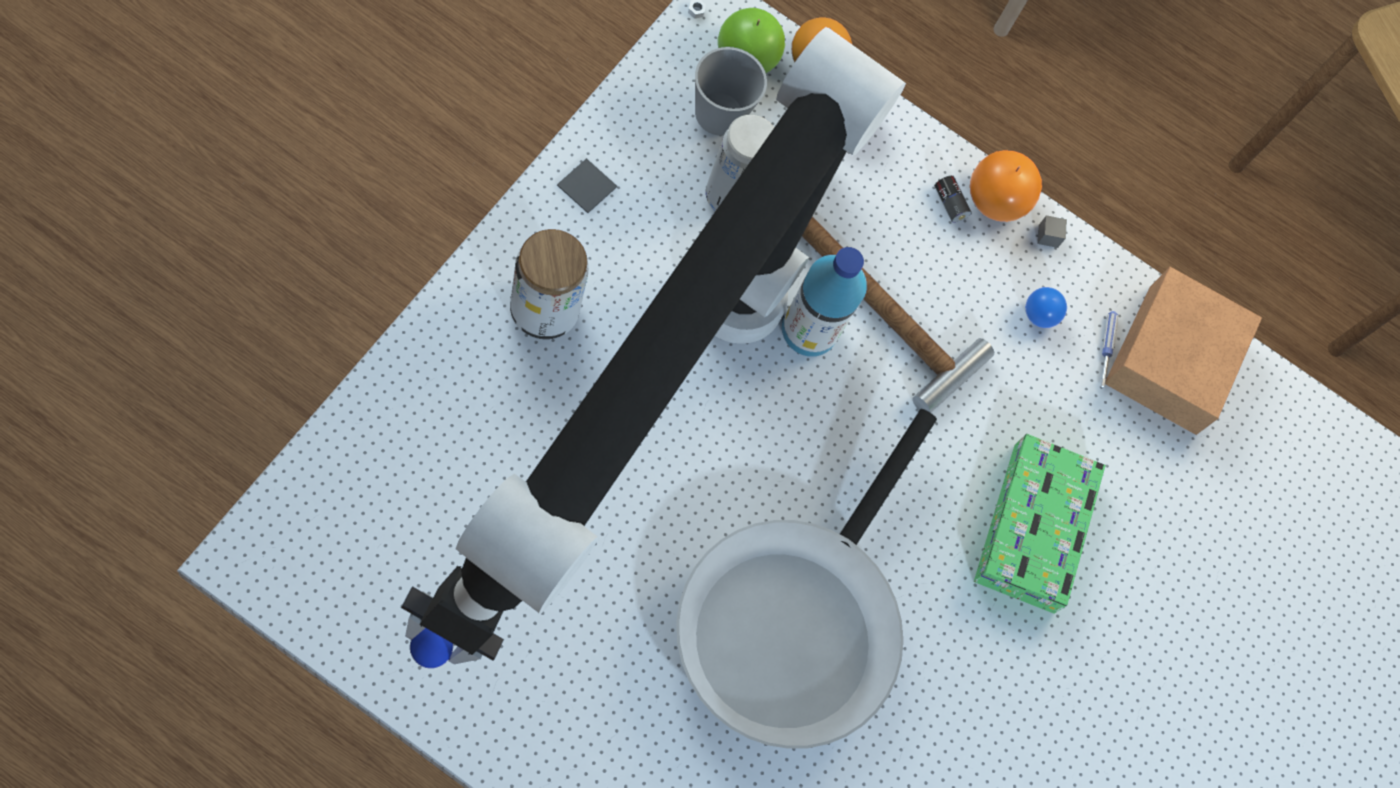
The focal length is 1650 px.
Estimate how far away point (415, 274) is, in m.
2.688
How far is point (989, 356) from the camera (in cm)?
188.3
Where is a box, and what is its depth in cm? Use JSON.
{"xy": [1183, 351], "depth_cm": 188.2}
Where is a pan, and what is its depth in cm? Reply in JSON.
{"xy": [796, 623], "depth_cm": 175.5}
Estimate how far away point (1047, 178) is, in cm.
294.4
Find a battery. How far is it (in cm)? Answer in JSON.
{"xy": [952, 198], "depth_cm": 194.3}
